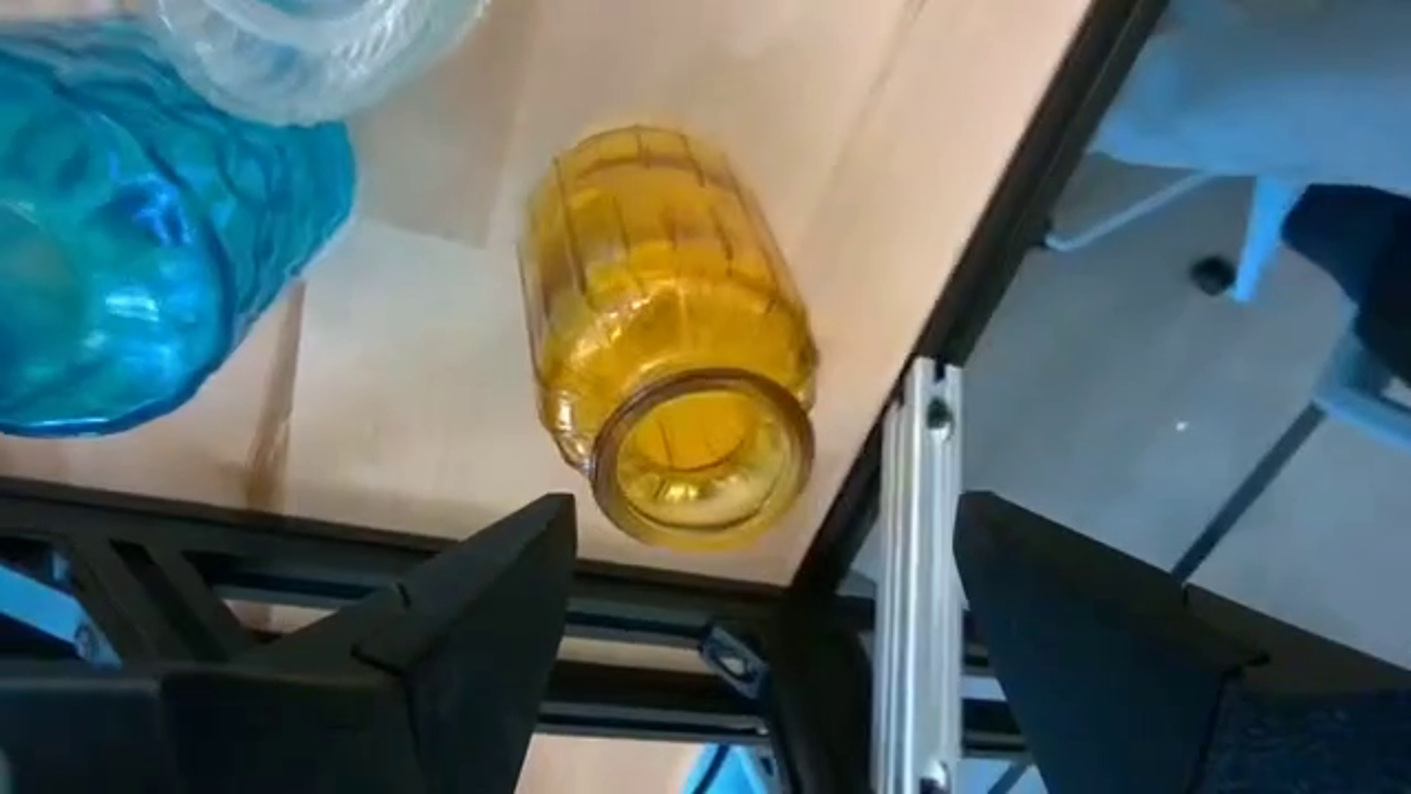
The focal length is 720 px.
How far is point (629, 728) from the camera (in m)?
0.286
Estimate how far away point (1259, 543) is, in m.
1.718
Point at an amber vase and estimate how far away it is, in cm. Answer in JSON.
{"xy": [664, 331], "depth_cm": 11.7}
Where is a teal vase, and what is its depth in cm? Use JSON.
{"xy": [122, 245], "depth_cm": 10.5}
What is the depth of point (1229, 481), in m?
1.579
